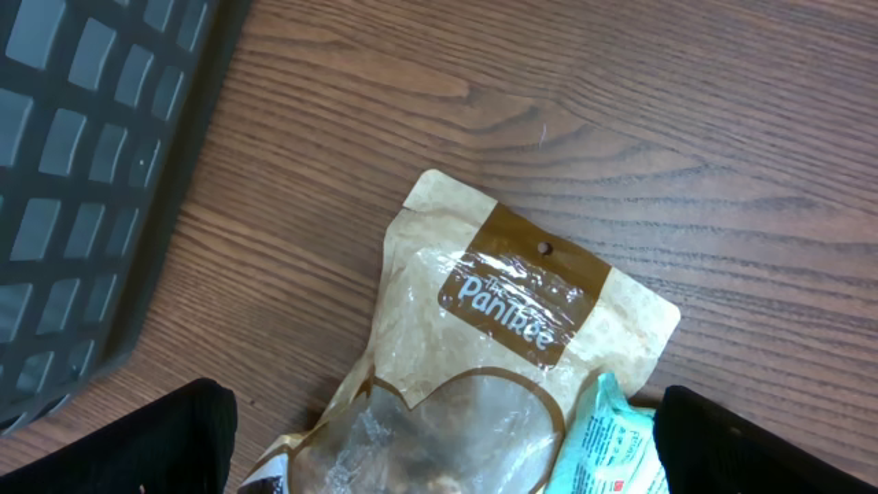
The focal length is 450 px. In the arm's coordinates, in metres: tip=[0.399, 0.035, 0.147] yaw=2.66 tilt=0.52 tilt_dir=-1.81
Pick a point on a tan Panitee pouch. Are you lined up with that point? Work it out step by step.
Tan Panitee pouch: pixel (513, 317)
Where the gripper would land: (472, 327)
Error right in the image ≈ 0.020 m
Error up in the image ≈ 0.005 m
Image right, in the arm's axes = (cos(yaw), sin(yaw)) = (cos(2.66), sin(2.66)) = (-0.886, 0.463)
Image up, in the arm's axes = (-sin(yaw), cos(yaw)) = (-0.463, -0.886)
Move = error right * image right + error up * image up = 0.020 * (-0.886, 0.463) + 0.005 * (-0.463, -0.886) = (-0.020, 0.005) m
Goal = tip + move = (0.399, 0.035) + (-0.020, 0.005) = (0.379, 0.040) m
Distance to move = sqrt((-0.020)^2 + 0.005^2) = 0.021 m
Lined up (within 0.02 m)? 0.021 >= 0.02, so no
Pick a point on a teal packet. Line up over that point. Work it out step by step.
Teal packet: pixel (608, 461)
Where the gripper would land: (472, 327)
Error right in the image ≈ 0.064 m
Error up in the image ≈ -0.059 m
Image right, in the arm's axes = (cos(yaw), sin(yaw)) = (cos(2.66), sin(2.66)) = (-0.886, 0.463)
Image up, in the arm's axes = (-sin(yaw), cos(yaw)) = (-0.463, -0.886)
Move = error right * image right + error up * image up = 0.064 * (-0.886, 0.463) + (-0.059) * (-0.463, -0.886) = (-0.029, 0.082) m
Goal = tip + move = (0.399, 0.035) + (-0.029, 0.082) = (0.370, 0.117) m
Distance to move = sqrt((-0.029)^2 + 0.082^2) = 0.087 m
Lined up to begin with (within 0.02 m)? 0.087 >= 0.02, so no
